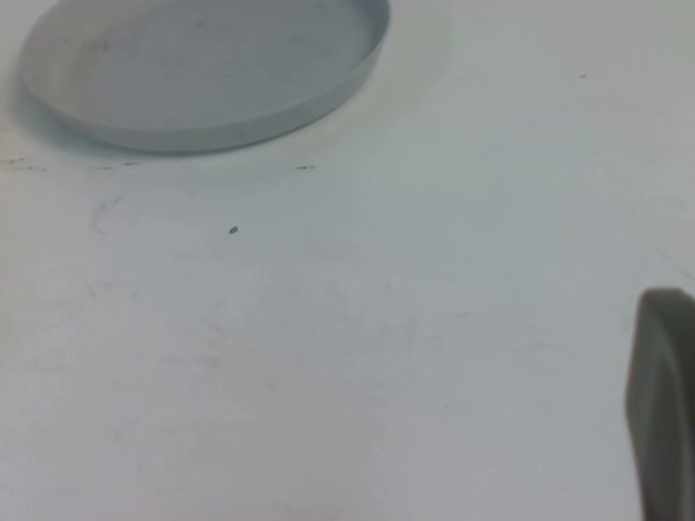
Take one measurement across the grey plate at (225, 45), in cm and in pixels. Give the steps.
Actual size ≈ 17.8 cm
Edges: (23, 79), (387, 21)
Apparent size = sqrt((387 - 23)^2 + (79 - 21)^2) = 369 px
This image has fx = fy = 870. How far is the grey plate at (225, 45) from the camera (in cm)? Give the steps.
Depth = focal length * actual size / apparent size = 870 * 17.8 / 369 = 42.0 cm
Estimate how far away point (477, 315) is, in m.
0.30
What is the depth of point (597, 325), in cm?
29.6
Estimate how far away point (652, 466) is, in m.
0.11
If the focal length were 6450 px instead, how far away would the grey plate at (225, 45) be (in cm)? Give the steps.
Depth = focal length * actual size / apparent size = 6450 * 17.8 / 369 = 311.1 cm
